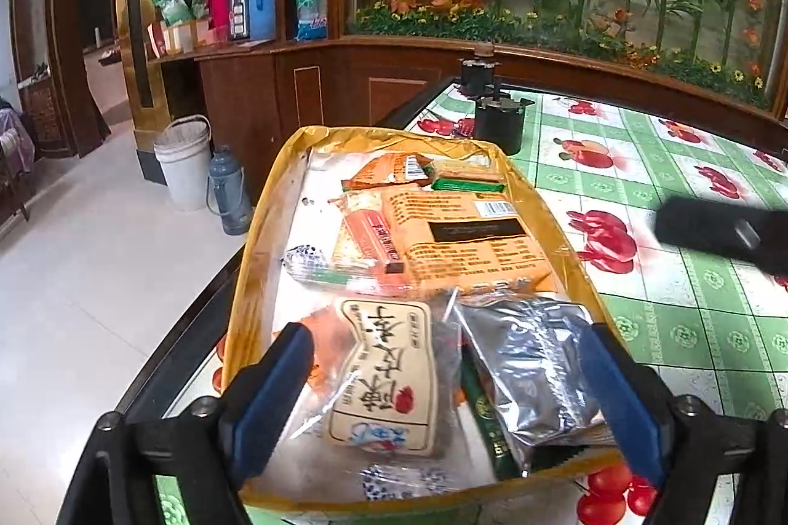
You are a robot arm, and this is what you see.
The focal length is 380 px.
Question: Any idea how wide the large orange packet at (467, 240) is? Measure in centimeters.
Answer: Approx. 8.5 centimeters.

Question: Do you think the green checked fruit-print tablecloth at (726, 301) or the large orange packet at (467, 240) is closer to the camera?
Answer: The large orange packet.

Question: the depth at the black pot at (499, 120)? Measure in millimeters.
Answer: Approx. 406 millimeters.

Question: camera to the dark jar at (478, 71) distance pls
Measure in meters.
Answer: Approx. 0.601 meters.

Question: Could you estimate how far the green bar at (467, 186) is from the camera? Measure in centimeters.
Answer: Approx. 25.1 centimeters.

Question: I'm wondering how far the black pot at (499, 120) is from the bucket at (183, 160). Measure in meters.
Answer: Approx. 1.630 meters.

